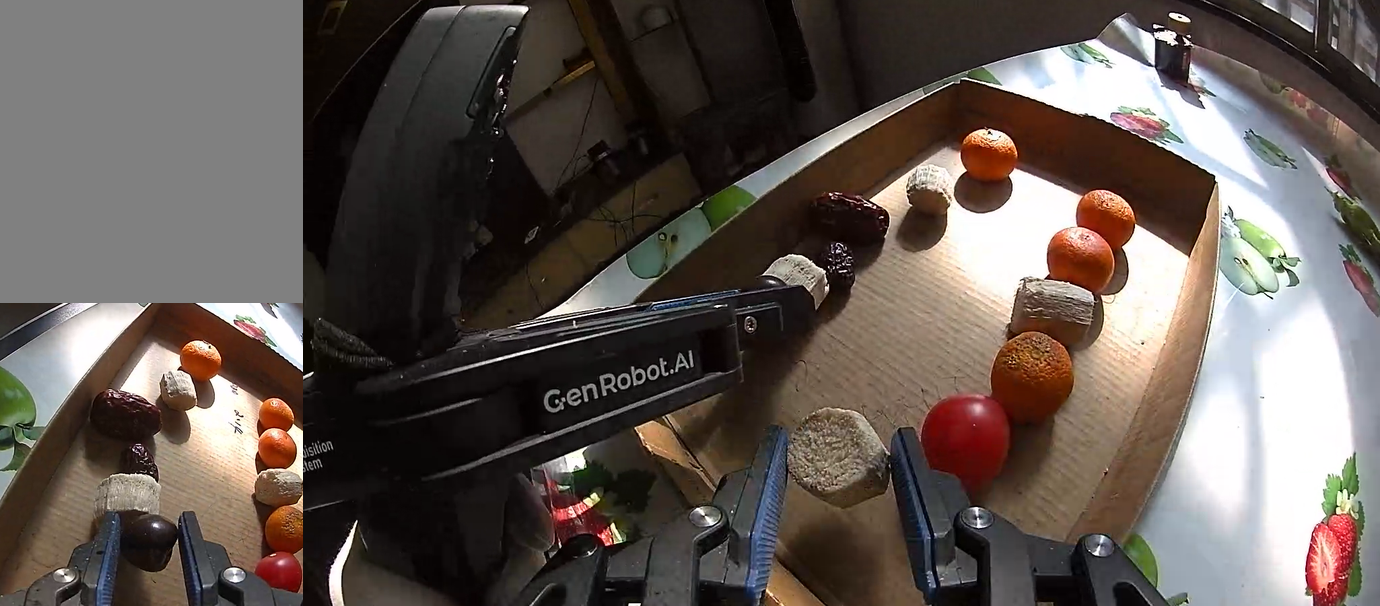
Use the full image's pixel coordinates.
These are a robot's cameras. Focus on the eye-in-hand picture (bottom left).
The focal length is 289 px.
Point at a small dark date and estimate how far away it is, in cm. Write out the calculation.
Pixel: (139, 460)
Endpoints: (121, 456), (155, 464)
Size in the image = √((155 - 121)² + (464 - 456)²) = 35 px
True size ≈ 2.0 cm
Distance = focal length · true size / size in the image = 289 · 2.0 / 35 = 16.5 cm
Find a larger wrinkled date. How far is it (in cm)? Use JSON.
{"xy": [125, 414], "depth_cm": 16.5}
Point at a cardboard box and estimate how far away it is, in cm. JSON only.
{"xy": [245, 348], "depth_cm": 27.3}
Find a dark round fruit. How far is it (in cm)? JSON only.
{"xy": [151, 543], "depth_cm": 10.9}
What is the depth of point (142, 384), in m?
0.216
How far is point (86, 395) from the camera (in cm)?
16.3
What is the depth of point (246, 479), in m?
0.199
